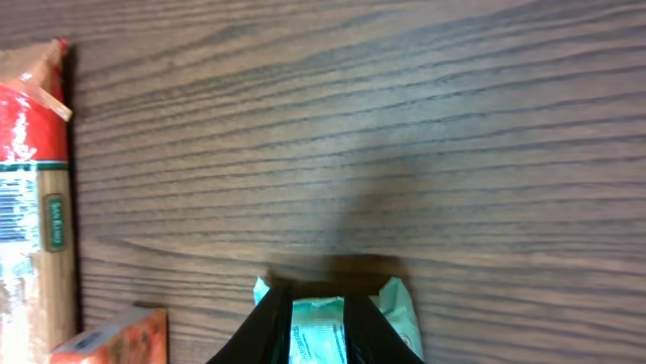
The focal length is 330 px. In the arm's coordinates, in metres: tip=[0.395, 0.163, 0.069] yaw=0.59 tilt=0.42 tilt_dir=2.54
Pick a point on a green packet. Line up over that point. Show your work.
Green packet: at (317, 343)
Where the gripper would land: (344, 242)
Gap right in the picture ≈ -0.007 m
Gap up in the picture ≈ -0.036 m
Picture right, in the arm's axes = (cos(yaw), sin(yaw)) = (cos(0.59), sin(0.59)) = (0.831, 0.556)
Picture up, in the arm's axes = (-sin(yaw), cos(yaw)) = (-0.556, 0.831)
Move = gap right × picture right + gap up × picture up = -0.007 × (0.831, 0.556) + (-0.036) × (-0.556, 0.831) = (0.014, -0.034) m
New position = tip + move = (0.395, 0.163) + (0.014, -0.034) = (0.409, 0.129) m
Length of the move = √(0.014² + (-0.034)²) = 0.037 m
Lined up before the move (within 0.02 m)? 0.037 ≥ 0.02, so no
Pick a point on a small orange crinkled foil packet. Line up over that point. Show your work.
Small orange crinkled foil packet: at (126, 340)
Where the gripper would land: (344, 242)
Gap right in the picture ≈ -0.105 m
Gap up in the picture ≈ -0.047 m
Picture right, in the arm's axes = (cos(yaw), sin(yaw)) = (cos(0.59), sin(0.59)) = (0.831, 0.556)
Picture up, in the arm's axes = (-sin(yaw), cos(yaw)) = (-0.556, 0.831)
Move = gap right × picture right + gap up × picture up = -0.105 × (0.831, 0.556) + (-0.047) × (-0.556, 0.831) = (-0.061, -0.097) m
New position = tip + move = (0.395, 0.163) + (-0.061, -0.097) = (0.334, 0.066) m
Length of the move = √((-0.061)² + (-0.097)²) = 0.115 m
Lined up before the move (within 0.02 m)? 0.115 ≥ 0.02, so no
